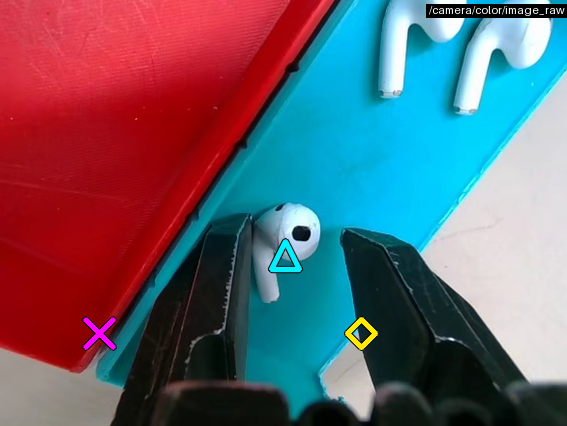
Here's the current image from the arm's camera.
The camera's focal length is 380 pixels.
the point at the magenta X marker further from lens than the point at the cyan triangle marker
no
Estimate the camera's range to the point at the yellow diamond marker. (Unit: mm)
about 88 millimeters
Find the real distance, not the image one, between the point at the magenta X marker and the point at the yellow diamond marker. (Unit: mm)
about 55 millimeters
